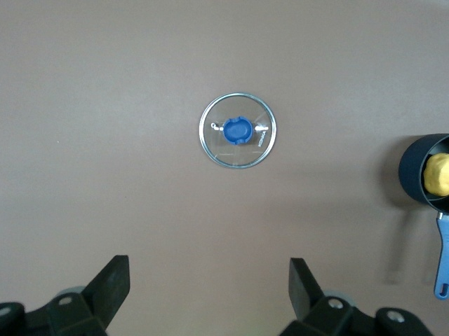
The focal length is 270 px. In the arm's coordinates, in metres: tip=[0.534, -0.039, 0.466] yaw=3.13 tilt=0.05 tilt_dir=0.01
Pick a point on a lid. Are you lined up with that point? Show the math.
Lid: pixel (237, 131)
Spot straight below the gripper: (232, 179)
Offset right in the image ≈ 0.015 m
Offset up in the image ≈ 0.106 m
Image right, in the arm's axes = (cos(yaw), sin(yaw)) = (cos(3.13), sin(3.13)) = (-1.000, 0.012)
Image up, in the arm's axes = (-sin(yaw), cos(yaw)) = (-0.012, -1.000)
Move = offset right × image right + offset up × image up = 0.015 × (-1.000, 0.012) + 0.106 × (-0.012, -1.000) = (-0.016, -0.106) m
Target = tip + move = (0.534, -0.039) + (-0.016, -0.106) = (0.518, -0.145) m
Distance to move = √((-0.016)² + (-0.106)²) = 0.107 m
Lined up (within 0.02 m)? 0.107 ≥ 0.02, so no
